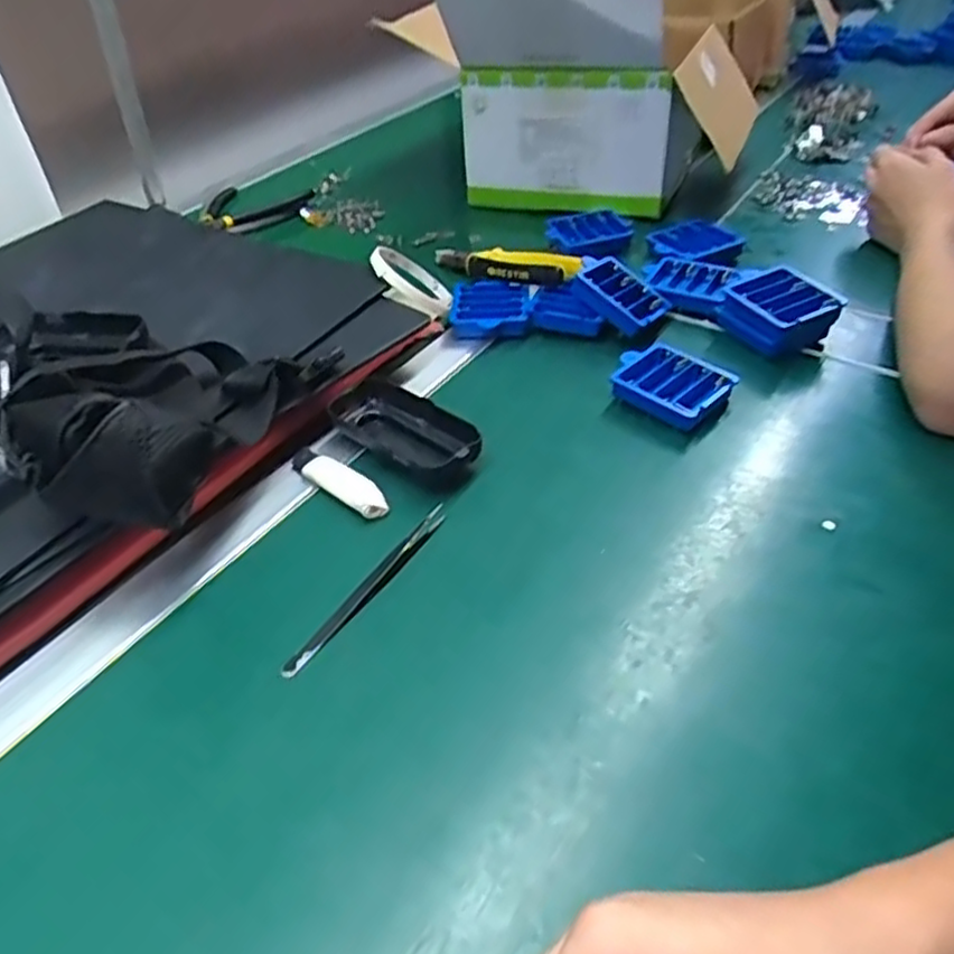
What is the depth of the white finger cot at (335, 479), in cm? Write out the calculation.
Edge pixels: (297, 452), (388, 512)
Physical span ≈ 7.1 cm
Span in the image = √((388 - 297)² + (512 - 452)²) = 109 px
Focal length ≈ 770 px
Depth = focal length × physical span / span in the image = 770 × 7.1 / 109 = 50.2 cm
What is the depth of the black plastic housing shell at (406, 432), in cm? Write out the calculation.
Edge pixels: (343, 396), (472, 463)
Physical span ≈ 10.0 cm
Span in the image = √((472 - 343)² + (463 - 396)²) = 145 px
Depth = focal length × physical span / span in the image = 770 × 10.0 / 145 = 53.1 cm
